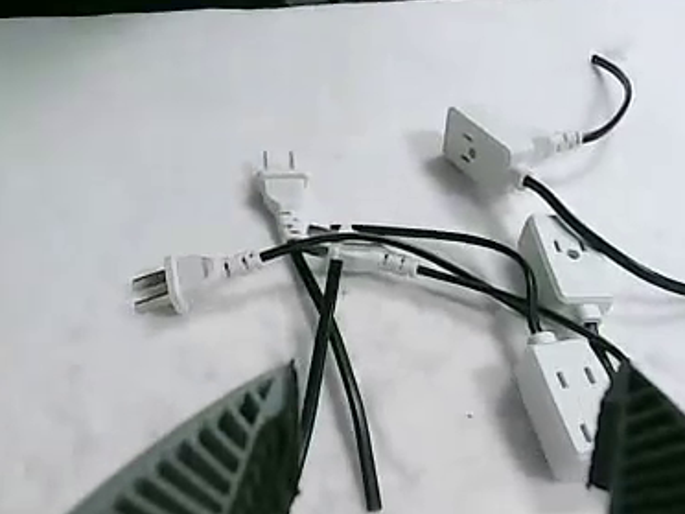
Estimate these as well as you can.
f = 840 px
I want to know how far the loose white two-prong plug at (168, 280) is from the camera. Answer in m. Just the number.
=> 0.302
Is the point at (422, 205) less than 0.6m out from the lens? Yes or no?
=> yes
Not the pixel distance, the real one: how far is the point at (468, 172) from the loose white two-prong plug at (168, 280), in m? Just the number.
=> 0.140
Compute the depth difference, the point at (266, 19) minus the point at (389, 338). Answer in m. Just the number.
=> 0.104
Please tell me the depth of the point at (553, 288) as seen from the camera. Answer in m. Just the number.
=> 0.329
Let me know the depth of the point at (174, 151). Answer in m. Just the number.
=> 0.347
Who is nearer to the camera, the point at (464, 411) or the point at (468, 172)?
=> point at (464, 411)
What's the as-the-crow-flies distance from the point at (422, 205) to the point at (464, 411), in m? Just the number.
=> 0.093
